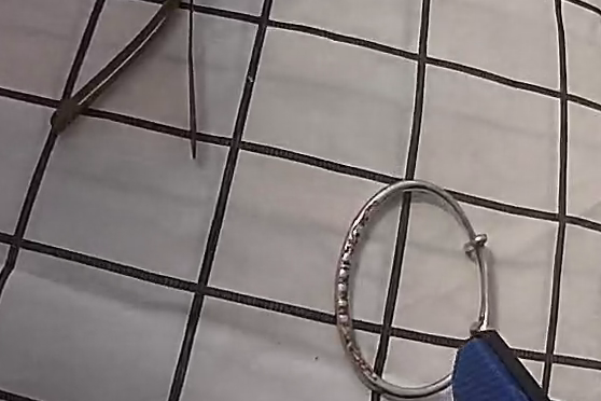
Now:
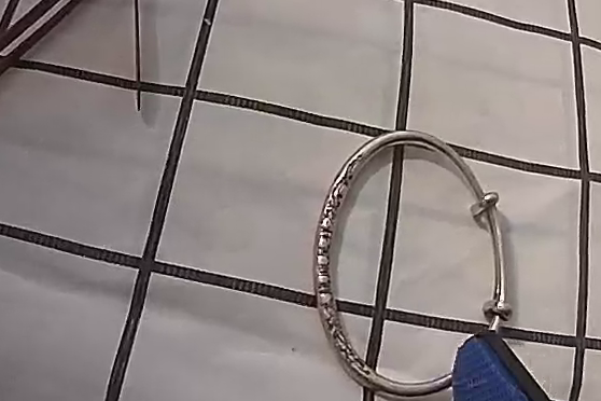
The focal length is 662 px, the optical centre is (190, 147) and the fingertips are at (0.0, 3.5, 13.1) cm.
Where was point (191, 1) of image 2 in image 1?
[235, 59]
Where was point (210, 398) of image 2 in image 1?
[247, 396]
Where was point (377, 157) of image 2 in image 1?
[389, 202]
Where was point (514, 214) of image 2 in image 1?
[499, 250]
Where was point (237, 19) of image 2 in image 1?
[275, 77]
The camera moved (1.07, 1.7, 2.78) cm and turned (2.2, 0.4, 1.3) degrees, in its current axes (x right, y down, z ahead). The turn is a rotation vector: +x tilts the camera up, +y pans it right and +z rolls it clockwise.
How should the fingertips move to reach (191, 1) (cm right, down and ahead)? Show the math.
Match in image 1: (235, 59)
Lens distortion: small
Without the rotation = (235, 59) rotated by (-2.2, -0.4, -1.3) degrees = (228, 84)
Shift in y = 84 - 1 = 83 px
Pixels from centre = 84 - 147 = -63 px
Depth = (focal length * move down - pixels from centre * move ahead) / shift = (662 * 1.7 - (-63) * 2.78) / 83 = (1125.4 - (-175.14)) / 83 = 1300.54 / 83 = 15.7 cm
Right of the camera = (x - centre x) * depth / focal length = (191 - 190) * 15.7 / 662 = 0.0 cm
Down from the camera = (y - centre y) * depth / focal length = (1 - 147) * 15.7 / 662 = -3.5 cm
Offset = (right, down, depth) - fingertips = (0.0, -3.5, 15.7) - (0.0, 3.5, 13.1) = (0.0, -7.0, 2.6) cm
Between the fingers? no
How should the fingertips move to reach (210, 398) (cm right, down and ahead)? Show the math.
Match in image 1: (247, 396)
Lens distortion: too large to triangulate
Estimated depth ≈ 11.7 cm
Right of the camera ≈ 0.4 cm
Down from the camera ≈ 4.7 cm
Offset = (right, down, depth) - fingertips = (0.4, 4.7, 11.7) - (0.0, 3.5, 13.1) = (0.4, 1.2, -1.4) cm
Between the fingers? yes
